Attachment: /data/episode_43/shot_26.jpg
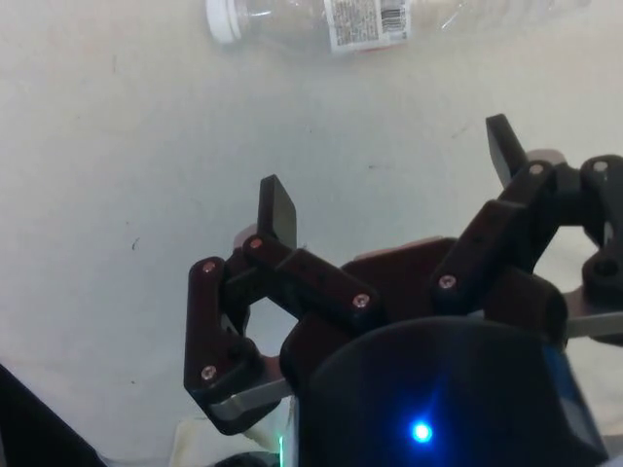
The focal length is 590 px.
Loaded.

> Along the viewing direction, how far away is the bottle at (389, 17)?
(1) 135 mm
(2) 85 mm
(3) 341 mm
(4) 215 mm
(3) 341 mm
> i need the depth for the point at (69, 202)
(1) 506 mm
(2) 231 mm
(1) 506 mm
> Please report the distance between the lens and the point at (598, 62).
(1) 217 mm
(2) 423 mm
(2) 423 mm
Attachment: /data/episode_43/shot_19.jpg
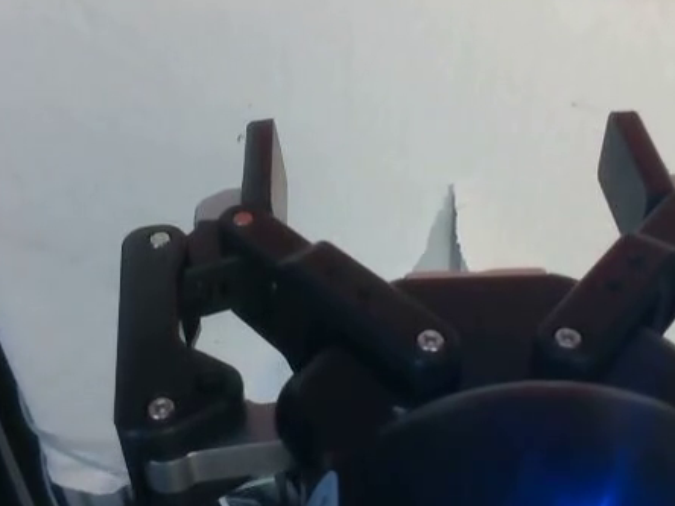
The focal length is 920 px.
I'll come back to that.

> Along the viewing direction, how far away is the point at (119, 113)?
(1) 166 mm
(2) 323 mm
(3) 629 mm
(3) 629 mm
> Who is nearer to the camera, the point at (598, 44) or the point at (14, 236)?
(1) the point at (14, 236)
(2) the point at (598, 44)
(2) the point at (598, 44)
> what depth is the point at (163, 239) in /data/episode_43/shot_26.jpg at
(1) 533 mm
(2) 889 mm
(1) 533 mm
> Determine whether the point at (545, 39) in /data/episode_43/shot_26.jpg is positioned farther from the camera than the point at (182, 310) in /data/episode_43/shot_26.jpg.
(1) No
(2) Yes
(1) No
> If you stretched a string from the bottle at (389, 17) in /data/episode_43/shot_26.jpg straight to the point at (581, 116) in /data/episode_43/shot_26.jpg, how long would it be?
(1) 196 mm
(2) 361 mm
(1) 196 mm
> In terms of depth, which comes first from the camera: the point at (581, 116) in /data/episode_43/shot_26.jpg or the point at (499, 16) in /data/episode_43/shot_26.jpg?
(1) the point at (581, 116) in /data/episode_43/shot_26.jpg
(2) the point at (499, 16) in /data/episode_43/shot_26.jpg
(2) the point at (499, 16) in /data/episode_43/shot_26.jpg
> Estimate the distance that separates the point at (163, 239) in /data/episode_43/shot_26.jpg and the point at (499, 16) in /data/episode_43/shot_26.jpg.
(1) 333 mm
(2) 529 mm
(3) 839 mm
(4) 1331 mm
(1) 333 mm
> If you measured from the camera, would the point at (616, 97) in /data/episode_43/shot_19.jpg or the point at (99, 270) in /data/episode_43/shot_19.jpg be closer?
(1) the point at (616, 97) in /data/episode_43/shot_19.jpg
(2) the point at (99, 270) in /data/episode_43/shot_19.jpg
(1) the point at (616, 97) in /data/episode_43/shot_19.jpg
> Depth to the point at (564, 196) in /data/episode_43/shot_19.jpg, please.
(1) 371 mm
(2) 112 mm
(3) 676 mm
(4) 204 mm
(3) 676 mm
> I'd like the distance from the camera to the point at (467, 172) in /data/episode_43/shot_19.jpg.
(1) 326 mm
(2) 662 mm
(2) 662 mm
